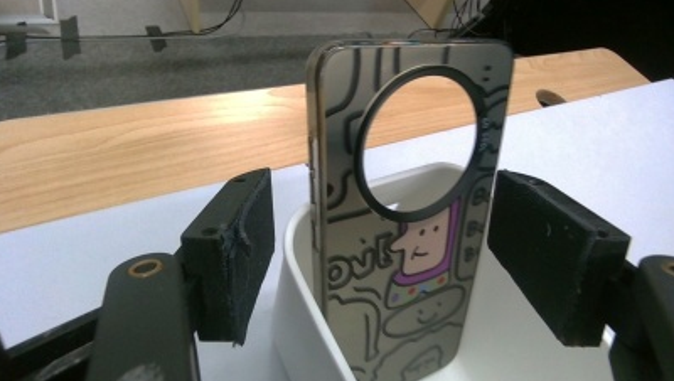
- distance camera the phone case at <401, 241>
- 14.1 cm
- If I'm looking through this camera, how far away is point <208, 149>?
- 28.1 cm
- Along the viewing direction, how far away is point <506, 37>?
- 144.5 cm
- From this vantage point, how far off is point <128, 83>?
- 119.9 cm
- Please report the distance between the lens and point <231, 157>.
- 28.2 cm
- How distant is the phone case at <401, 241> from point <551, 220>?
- 6.5 cm
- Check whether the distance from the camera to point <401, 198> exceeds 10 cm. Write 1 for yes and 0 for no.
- 1
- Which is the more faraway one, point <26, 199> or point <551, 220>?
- Point <26, 199>
